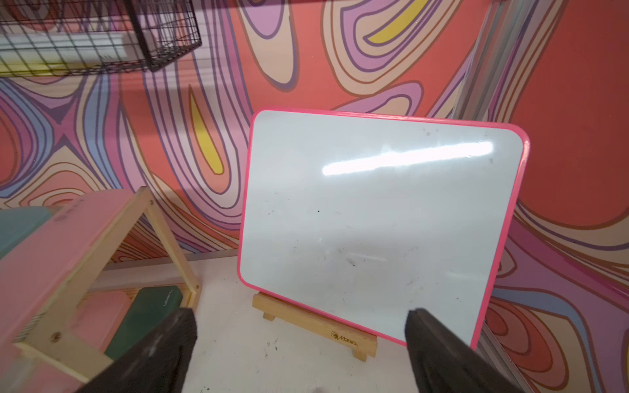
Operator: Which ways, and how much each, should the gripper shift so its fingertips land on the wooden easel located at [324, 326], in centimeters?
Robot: 2.8 cm right, 21.0 cm down, 14.2 cm forward
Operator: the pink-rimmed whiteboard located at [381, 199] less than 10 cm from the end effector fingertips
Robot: no
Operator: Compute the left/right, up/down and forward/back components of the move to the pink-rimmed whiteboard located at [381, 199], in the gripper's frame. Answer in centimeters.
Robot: 10.1 cm right, 4.7 cm down, 19.9 cm forward
